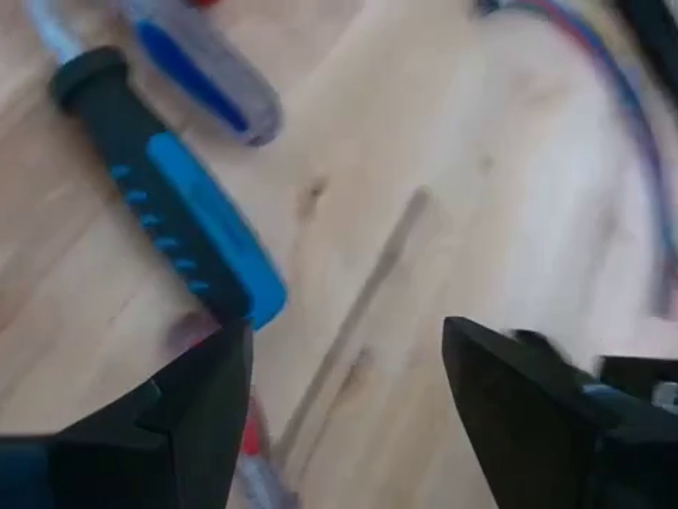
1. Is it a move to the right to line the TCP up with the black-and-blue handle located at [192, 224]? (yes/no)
No.
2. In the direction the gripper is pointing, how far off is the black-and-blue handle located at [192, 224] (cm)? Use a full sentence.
Counting only the direction the gripper points, the black-and-blue handle located at [192, 224] is ahead of the jaw tips by 6.3 cm.
